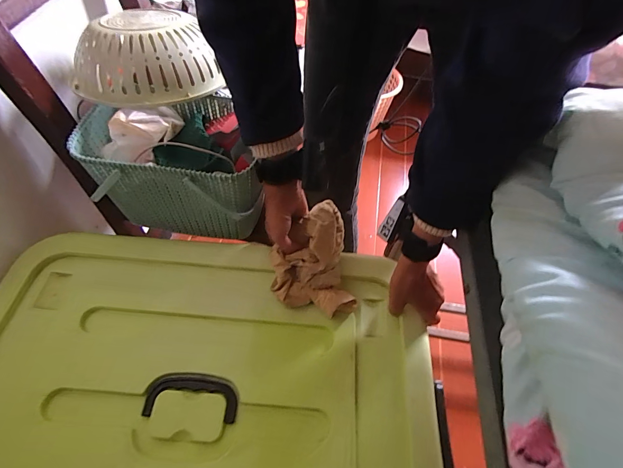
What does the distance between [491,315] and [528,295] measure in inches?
3.34

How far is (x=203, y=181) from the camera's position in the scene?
1.494 feet

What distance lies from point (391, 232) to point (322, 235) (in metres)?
0.099

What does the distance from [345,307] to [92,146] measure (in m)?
0.449

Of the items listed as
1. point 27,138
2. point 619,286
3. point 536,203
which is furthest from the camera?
point 27,138

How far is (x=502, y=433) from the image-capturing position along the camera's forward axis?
9.96 inches

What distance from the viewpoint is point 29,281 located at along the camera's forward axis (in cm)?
51.0

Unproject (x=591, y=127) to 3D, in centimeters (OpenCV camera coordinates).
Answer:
(22.7, -8.6, 27.1)

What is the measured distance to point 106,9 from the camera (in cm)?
62.0

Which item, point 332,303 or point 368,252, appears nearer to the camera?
point 332,303

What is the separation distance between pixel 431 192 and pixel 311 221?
188 mm

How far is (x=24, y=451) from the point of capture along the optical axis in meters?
0.403

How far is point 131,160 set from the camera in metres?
0.479

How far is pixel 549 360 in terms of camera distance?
0.621ft

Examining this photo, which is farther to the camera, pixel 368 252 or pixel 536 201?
pixel 368 252

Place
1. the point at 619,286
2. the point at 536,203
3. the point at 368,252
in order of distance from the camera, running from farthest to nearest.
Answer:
1. the point at 368,252
2. the point at 536,203
3. the point at 619,286

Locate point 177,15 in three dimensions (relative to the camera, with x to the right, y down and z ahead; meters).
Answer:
(-0.215, -0.350, 0.539)

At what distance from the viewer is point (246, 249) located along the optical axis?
22.41 inches

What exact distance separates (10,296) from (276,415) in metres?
0.424

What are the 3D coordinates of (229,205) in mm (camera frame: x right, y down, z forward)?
(-122, -43, 499)

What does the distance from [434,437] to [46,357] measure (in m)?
0.531

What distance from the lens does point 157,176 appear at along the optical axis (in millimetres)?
460

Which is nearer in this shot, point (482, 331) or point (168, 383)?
point (482, 331)
